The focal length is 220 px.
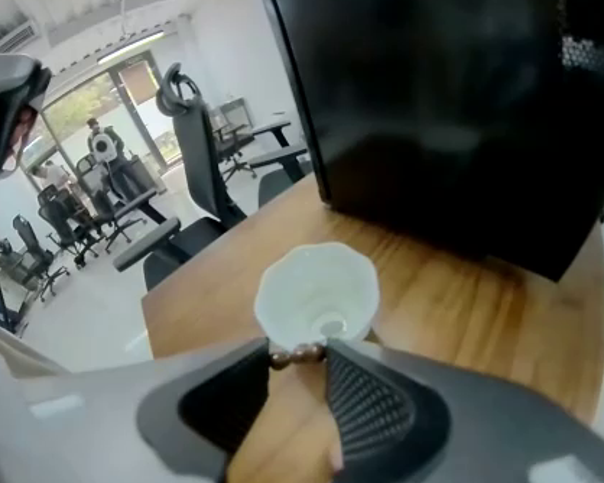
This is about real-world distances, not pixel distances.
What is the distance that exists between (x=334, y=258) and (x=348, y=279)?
0.025m

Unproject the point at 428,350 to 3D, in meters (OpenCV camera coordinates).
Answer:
(0.123, 0.107, 0.184)

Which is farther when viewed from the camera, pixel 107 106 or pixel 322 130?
pixel 107 106

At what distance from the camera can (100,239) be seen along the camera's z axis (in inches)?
97.87

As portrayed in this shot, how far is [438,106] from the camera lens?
16.2 cm

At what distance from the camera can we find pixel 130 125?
3373mm

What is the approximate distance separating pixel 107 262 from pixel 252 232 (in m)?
3.208

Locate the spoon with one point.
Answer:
(296, 356)

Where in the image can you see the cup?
[318, 291]

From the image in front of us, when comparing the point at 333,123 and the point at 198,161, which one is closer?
the point at 333,123

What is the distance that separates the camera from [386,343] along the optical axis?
202mm

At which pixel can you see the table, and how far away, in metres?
(481, 308), 0.193 metres

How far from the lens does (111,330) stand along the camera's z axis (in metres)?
1.458

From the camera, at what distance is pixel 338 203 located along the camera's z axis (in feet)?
1.212

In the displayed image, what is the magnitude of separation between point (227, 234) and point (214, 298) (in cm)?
15.6

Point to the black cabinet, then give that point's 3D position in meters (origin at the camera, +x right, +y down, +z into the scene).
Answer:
[453,62], at (0.126, -0.146, 0.127)

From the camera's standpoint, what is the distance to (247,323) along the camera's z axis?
0.265 meters

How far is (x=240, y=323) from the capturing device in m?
0.268

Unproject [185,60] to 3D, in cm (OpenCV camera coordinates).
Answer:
(-223.5, -351.7, 312.7)

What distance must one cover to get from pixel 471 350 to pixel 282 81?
3109 millimetres

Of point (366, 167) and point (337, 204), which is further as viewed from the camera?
point (337, 204)
